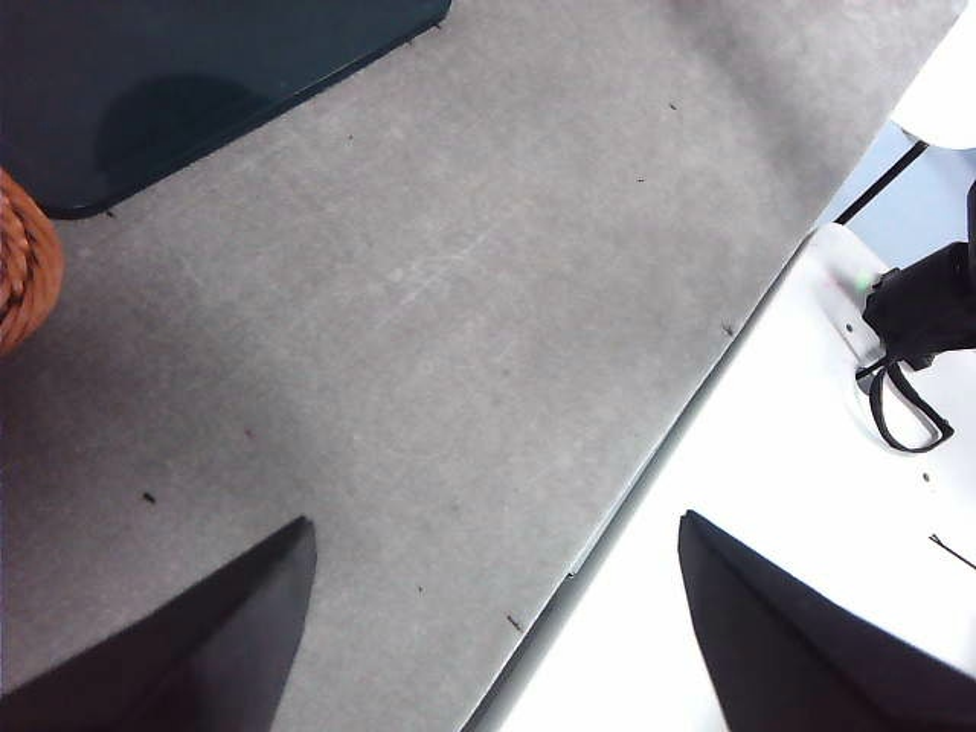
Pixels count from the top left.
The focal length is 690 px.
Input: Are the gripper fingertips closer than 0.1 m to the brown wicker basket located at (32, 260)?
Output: no
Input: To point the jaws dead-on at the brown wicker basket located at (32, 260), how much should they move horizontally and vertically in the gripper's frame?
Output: 0.147 m left, 0.026 m up
